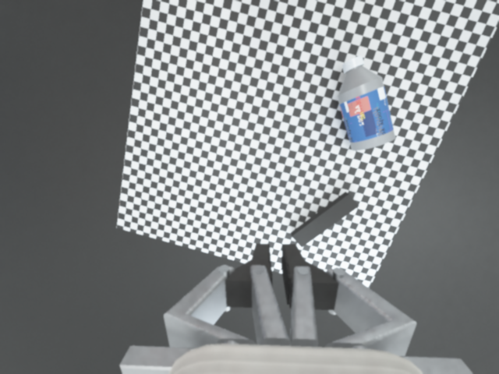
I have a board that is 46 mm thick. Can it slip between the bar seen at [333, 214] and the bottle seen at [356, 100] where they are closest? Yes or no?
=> yes
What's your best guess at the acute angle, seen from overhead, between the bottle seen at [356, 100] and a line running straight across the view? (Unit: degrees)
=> 69°
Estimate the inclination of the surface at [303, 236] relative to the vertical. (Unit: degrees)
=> 90°
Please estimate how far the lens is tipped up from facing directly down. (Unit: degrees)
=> 14°
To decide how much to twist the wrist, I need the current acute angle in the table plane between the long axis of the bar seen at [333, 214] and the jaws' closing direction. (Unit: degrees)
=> 41°
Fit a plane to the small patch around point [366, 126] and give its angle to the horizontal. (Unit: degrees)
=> 29°
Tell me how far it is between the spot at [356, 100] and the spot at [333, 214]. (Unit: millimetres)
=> 213 mm
